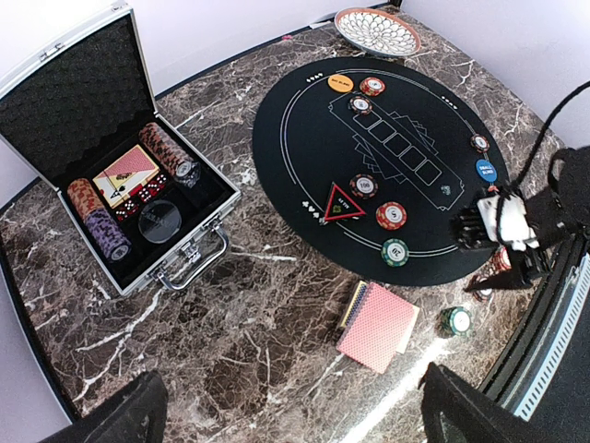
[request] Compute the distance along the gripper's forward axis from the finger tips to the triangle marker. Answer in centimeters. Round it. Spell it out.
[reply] Thirty-five centimetres.
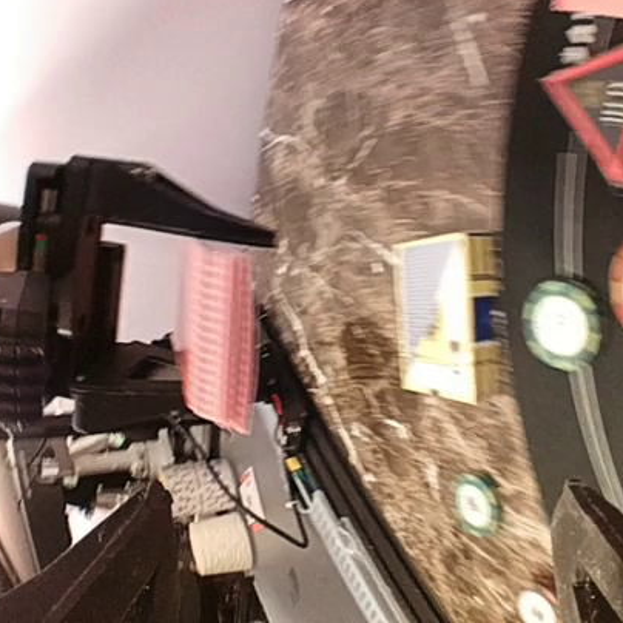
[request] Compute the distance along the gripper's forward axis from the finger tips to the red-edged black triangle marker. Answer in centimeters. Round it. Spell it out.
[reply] Fourteen centimetres.
